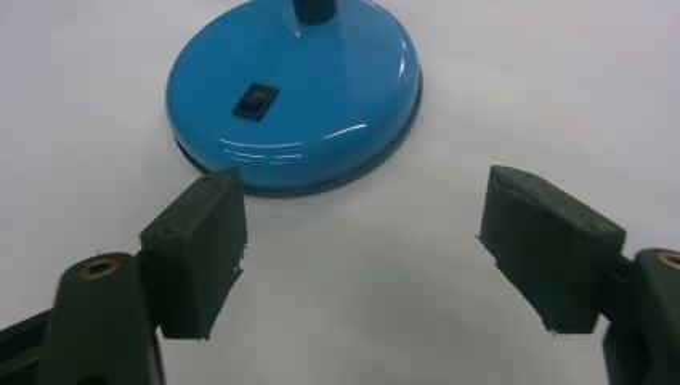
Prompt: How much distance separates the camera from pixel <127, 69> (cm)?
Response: In this image, the depth of pixel <127, 69> is roughly 22.9 centimeters.

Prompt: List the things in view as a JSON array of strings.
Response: ["round blue base", "black rocker switch", "black post", "two dark gripper fingers", "white surface"]

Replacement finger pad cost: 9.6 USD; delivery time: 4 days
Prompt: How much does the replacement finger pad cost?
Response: The replacement finger pad costs 9.6 USD.

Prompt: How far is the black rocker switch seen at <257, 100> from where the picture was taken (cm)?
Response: Along the camera's viewing axis, the black rocker switch seen at <257, 100> is 16.7 centimeters out.

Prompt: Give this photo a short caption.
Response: Blue round base between gripper fingers

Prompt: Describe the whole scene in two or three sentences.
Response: A glossy blue round base with a black switch and a black post sits on a plain white surface. Two dark gripper fingers reach in from the left and right sides, with an open gap between them.

